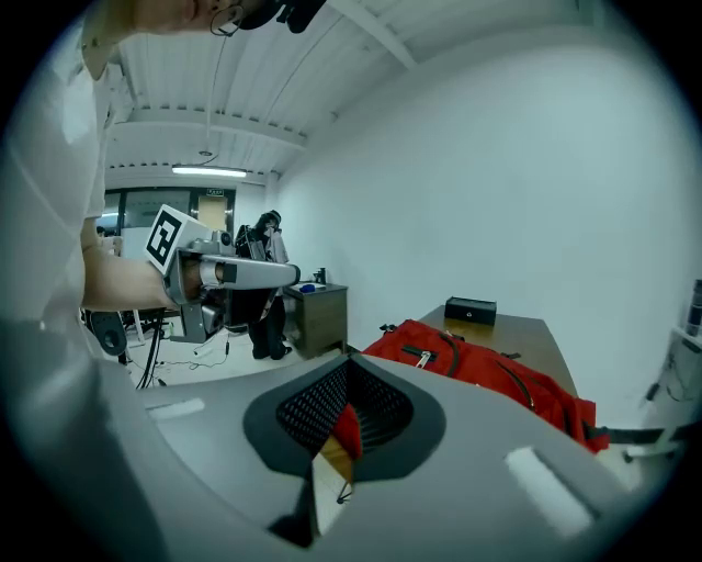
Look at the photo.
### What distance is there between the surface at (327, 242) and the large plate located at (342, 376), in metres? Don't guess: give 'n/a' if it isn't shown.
n/a

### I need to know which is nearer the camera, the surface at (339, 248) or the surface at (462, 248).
Looking at the surface at (339, 248) and the surface at (462, 248), what sits nearer the lens is the surface at (462, 248).

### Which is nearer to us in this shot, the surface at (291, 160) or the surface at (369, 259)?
When the surface at (291, 160) and the surface at (369, 259) are compared by distance to the camera, the closer is the surface at (369, 259).

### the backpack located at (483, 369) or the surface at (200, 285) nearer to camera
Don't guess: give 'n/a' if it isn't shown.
Of the backpack located at (483, 369) and the surface at (200, 285), the one in front from the camera's view is the surface at (200, 285).

